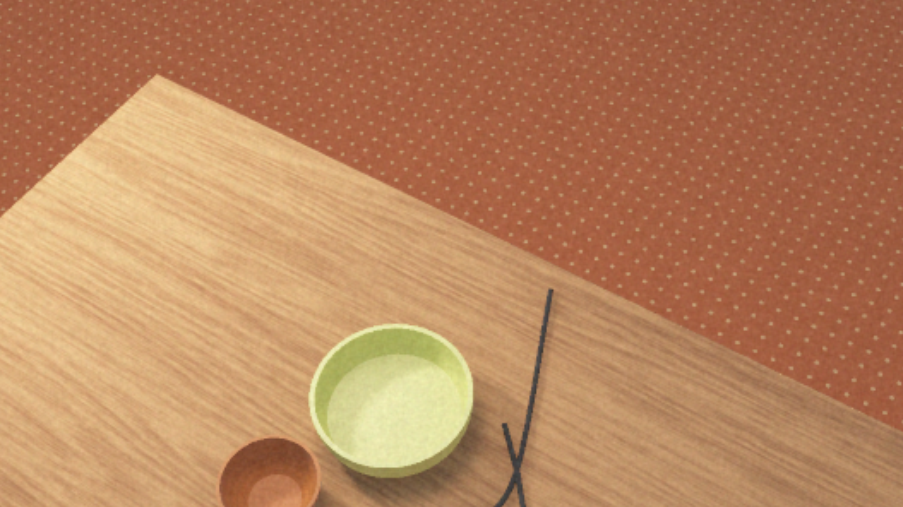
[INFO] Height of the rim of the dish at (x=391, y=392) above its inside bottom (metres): 0.03m
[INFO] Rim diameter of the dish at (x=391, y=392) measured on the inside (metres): 0.13m
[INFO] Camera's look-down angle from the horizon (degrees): 53°
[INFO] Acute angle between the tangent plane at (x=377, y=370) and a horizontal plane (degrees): 0°
